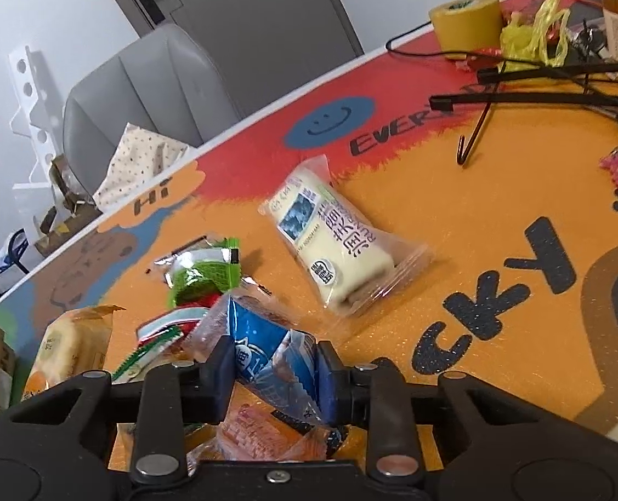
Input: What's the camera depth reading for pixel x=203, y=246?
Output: 11.0 inches
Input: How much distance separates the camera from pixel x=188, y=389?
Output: 3.8 inches
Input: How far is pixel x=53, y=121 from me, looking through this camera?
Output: 61.3 inches
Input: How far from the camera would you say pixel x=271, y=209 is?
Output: 11.1 inches
